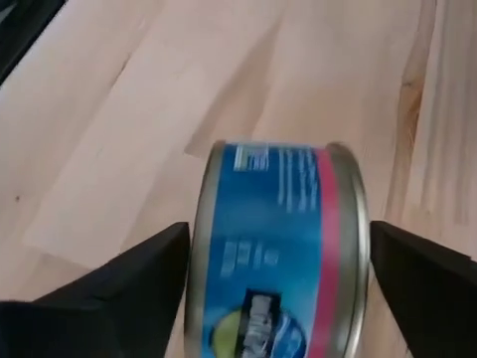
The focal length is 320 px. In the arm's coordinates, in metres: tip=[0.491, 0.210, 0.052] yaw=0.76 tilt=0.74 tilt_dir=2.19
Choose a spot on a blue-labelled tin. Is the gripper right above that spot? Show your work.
Blue-labelled tin: at (279, 244)
Where the gripper would land: (285, 234)
Offset right in the image ≈ -0.007 m
Offset up in the image ≈ -0.007 m
Image right, in the arm's axes = (cos(yaw), sin(yaw)) = (cos(0.76), sin(0.76)) = (0.725, 0.689)
Image up, in the arm's axes = (-sin(yaw), cos(yaw)) = (-0.689, 0.725)
Move = offset right × image right + offset up × image up = -0.007 × (0.725, 0.689) + (-0.007) × (-0.689, 0.725) = (0.000, -0.010) m
New position = tip + move = (0.491, 0.210) + (0.000, -0.010) = (0.491, 0.200) m
Distance to move = √(0.000² + (-0.010)²) = 0.010 m
Lined up (within 0.02 m)? 0.010 < 0.02, so yes
